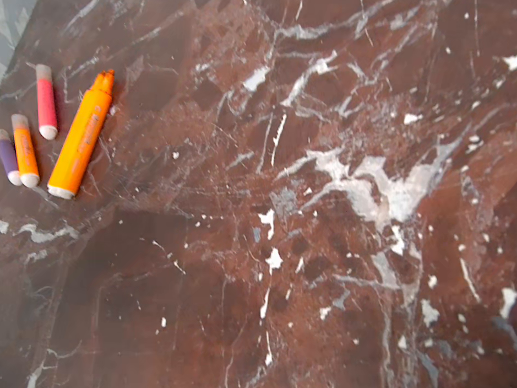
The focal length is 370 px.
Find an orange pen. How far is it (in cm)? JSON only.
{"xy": [79, 147], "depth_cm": 33.3}
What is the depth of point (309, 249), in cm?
18.7
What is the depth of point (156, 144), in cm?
29.0
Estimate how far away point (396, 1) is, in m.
0.21
